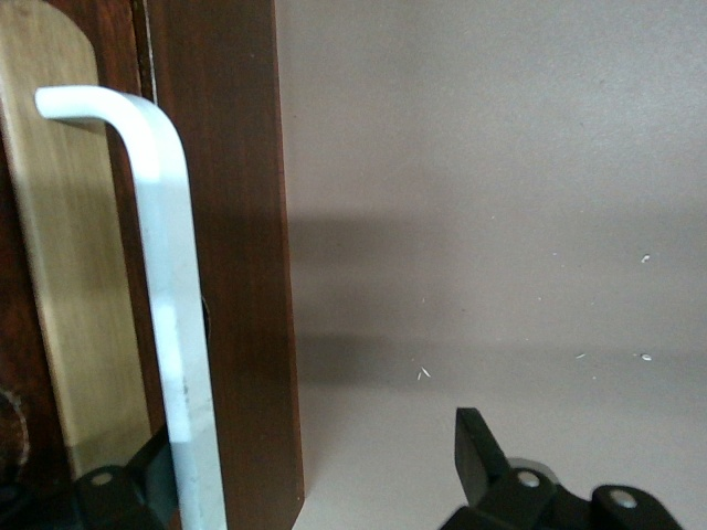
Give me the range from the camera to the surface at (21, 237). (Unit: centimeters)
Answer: 10.5 centimetres
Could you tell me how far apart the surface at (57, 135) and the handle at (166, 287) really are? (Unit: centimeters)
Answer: 4.9 centimetres
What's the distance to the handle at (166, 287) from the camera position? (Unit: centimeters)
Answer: 10.8 centimetres
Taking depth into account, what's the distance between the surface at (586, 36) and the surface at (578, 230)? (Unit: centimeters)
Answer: 9.3 centimetres
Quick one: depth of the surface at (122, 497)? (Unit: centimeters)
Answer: 9.6 centimetres
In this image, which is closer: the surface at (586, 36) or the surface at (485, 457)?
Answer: The surface at (485, 457)
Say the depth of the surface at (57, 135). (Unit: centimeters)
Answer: 11.0 centimetres
